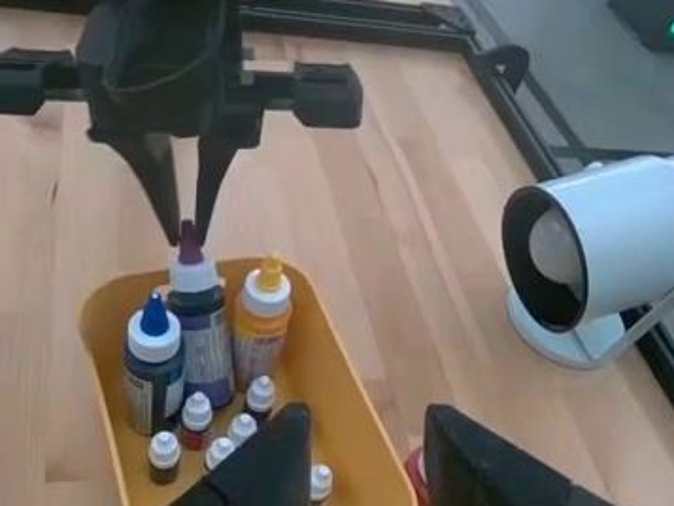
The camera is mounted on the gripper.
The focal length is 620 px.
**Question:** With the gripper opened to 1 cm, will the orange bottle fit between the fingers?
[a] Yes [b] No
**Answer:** [b] No

